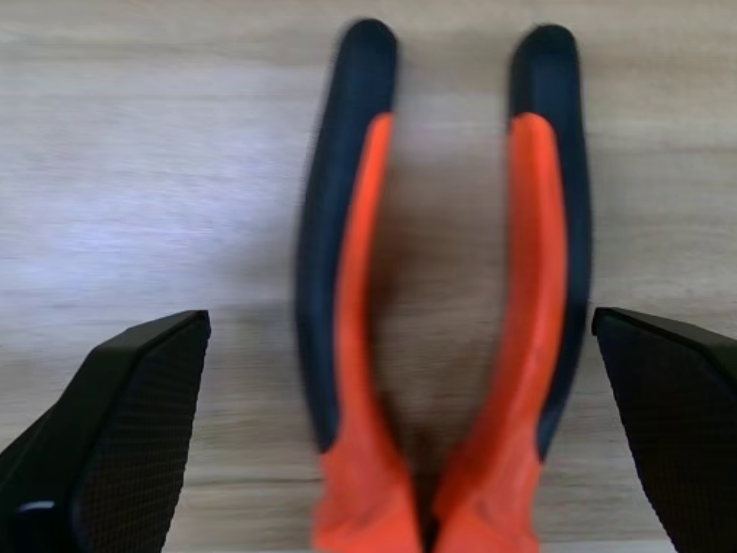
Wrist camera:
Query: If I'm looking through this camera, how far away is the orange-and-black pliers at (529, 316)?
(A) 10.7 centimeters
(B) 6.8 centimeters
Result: A
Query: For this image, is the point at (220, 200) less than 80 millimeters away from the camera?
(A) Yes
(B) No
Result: B
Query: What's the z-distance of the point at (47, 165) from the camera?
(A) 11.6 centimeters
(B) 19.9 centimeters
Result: A
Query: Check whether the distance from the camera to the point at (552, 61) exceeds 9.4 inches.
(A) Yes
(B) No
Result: B
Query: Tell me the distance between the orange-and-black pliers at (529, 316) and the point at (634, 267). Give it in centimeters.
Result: 3.0 centimeters
